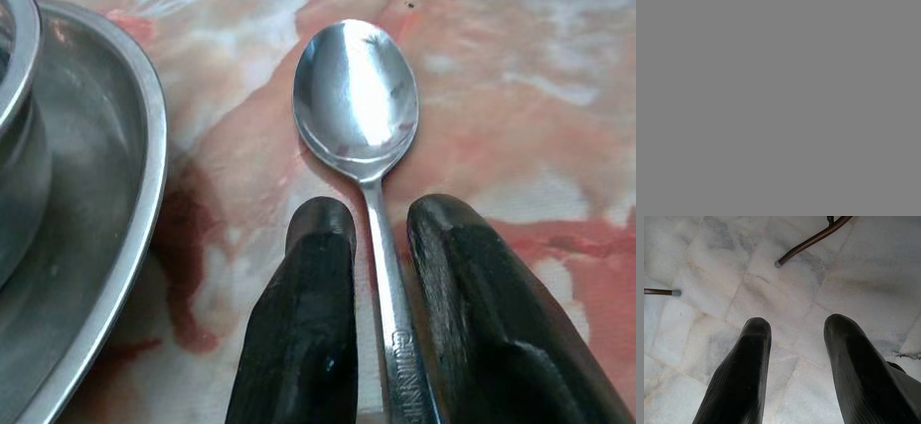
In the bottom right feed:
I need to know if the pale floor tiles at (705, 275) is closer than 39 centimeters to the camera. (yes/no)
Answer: No.
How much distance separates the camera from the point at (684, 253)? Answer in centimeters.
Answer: 79.0
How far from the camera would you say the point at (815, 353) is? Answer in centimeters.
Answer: 64.8
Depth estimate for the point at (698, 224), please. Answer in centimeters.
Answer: 78.5
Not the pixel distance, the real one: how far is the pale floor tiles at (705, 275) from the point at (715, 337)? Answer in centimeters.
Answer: 24.7
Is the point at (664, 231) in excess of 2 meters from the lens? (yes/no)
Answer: No.
